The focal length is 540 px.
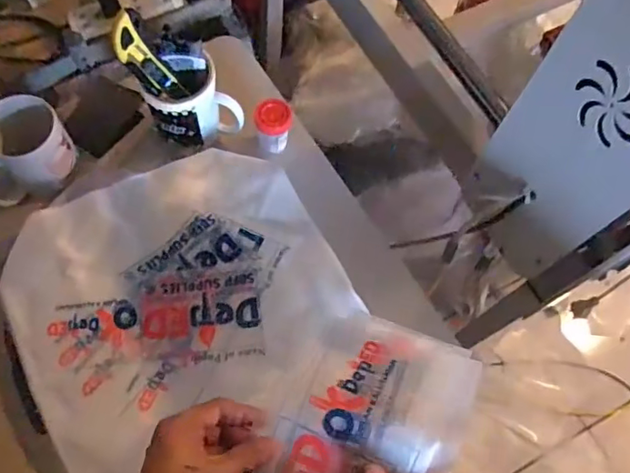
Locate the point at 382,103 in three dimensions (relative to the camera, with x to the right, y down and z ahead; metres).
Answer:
(0.141, -0.281, 1.182)

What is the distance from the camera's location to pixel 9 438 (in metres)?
0.53

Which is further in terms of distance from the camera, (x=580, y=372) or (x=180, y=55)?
(x=580, y=372)

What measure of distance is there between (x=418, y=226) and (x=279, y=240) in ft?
2.21

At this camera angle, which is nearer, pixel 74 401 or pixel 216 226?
pixel 74 401

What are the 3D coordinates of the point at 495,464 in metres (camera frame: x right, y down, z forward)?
(0.400, 0.509, 1.205)

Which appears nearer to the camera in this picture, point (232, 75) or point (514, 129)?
point (514, 129)

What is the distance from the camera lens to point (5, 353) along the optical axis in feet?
1.84

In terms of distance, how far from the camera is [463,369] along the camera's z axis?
461 millimetres

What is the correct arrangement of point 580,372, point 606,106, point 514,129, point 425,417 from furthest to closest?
point 580,372 → point 514,129 → point 606,106 → point 425,417

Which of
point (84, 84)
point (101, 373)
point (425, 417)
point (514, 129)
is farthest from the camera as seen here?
point (84, 84)

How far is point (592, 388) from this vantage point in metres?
1.33

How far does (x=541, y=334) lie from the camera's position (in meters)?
1.37

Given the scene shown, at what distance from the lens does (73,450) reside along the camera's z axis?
52.0 cm

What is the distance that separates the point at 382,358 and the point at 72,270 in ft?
1.13

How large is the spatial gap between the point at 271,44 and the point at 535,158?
0.84 m

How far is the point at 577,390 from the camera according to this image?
1.34 meters

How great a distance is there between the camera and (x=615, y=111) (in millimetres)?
484

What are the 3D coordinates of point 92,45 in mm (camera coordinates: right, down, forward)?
(-293, -250, 717)

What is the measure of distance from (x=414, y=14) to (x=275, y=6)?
1.654 feet

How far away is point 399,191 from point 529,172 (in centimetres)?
60.5

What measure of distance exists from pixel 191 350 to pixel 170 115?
0.26 m

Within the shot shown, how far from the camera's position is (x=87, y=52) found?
0.71 m
